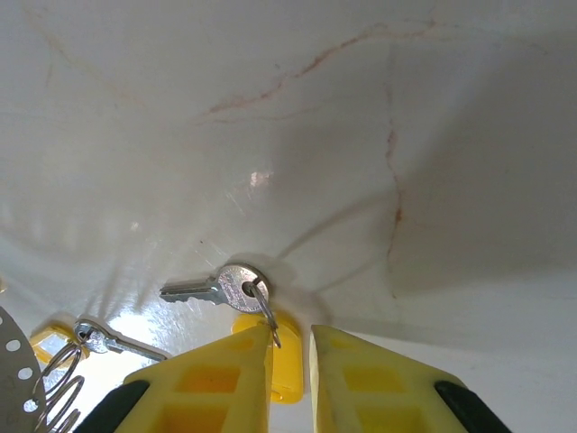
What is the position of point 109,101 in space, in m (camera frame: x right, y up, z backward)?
(-0.040, 0.026, -0.079)

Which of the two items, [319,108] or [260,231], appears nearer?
[319,108]

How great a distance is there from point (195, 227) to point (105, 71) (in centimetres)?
4.1

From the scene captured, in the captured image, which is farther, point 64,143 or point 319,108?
point 64,143

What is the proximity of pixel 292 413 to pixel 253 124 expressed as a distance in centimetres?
11.2

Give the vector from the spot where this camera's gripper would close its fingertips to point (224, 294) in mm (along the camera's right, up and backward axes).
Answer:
(-20, 11, -11)

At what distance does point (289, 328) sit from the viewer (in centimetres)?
10.2

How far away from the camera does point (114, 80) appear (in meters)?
0.076

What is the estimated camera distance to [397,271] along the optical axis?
8.2 centimetres

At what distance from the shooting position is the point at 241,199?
8.4cm

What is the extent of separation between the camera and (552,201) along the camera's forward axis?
0.063 metres

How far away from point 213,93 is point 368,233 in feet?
0.144

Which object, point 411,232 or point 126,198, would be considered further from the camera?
point 126,198

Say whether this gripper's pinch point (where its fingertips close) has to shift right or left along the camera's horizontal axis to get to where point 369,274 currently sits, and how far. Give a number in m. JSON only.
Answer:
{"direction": "right", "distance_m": 0.018}

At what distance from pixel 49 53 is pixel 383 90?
0.072 meters

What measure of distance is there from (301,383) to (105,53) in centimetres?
10.7

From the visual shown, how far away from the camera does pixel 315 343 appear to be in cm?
8.0

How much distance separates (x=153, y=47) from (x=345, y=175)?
46 mm

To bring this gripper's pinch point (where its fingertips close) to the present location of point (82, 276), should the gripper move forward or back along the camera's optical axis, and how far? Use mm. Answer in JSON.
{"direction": "forward", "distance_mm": 30}

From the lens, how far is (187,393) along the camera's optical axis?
2.40 inches

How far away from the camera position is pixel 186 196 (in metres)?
0.088

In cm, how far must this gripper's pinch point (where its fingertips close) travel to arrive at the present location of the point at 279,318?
1.1

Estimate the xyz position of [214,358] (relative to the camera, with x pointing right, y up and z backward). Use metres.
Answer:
(-0.015, -0.029, -0.072)

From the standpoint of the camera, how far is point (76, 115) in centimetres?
8.4

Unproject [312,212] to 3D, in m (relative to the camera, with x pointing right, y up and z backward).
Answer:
(0.006, 0.001, -0.080)
